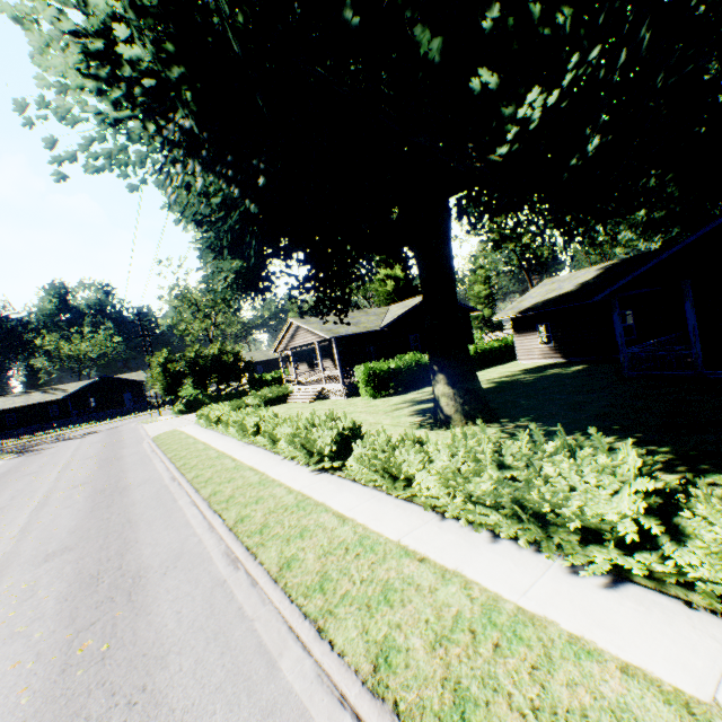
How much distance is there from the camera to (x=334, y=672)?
3.92 m

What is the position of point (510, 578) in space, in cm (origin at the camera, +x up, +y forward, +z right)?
(-290, 483, 200)

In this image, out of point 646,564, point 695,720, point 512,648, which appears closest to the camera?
point 695,720

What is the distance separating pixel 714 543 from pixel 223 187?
33.9ft

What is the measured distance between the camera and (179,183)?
8000 mm

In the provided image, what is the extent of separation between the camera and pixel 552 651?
3674mm

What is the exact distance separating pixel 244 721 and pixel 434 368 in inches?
428

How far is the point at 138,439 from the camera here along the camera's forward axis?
25.6 m

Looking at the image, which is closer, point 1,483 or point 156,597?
point 156,597

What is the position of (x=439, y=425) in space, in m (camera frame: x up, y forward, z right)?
(-2.42, 13.45, 2.92)

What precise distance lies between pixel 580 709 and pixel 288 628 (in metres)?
3.41

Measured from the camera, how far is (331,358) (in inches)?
1419

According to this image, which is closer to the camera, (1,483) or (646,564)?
(646,564)

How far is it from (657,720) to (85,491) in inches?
686

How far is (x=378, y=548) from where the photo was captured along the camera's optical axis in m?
6.10

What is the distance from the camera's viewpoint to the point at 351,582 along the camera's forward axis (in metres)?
5.36

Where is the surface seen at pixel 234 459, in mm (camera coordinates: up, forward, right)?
(-3858, 14109, -4960)

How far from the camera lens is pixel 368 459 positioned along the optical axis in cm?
934

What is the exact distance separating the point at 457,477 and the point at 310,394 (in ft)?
71.6

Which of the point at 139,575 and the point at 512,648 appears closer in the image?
the point at 512,648

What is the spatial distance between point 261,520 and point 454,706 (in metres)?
5.71

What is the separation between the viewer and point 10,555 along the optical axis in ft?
30.0

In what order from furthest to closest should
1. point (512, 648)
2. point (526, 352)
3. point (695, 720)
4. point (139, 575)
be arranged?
point (526, 352), point (139, 575), point (512, 648), point (695, 720)
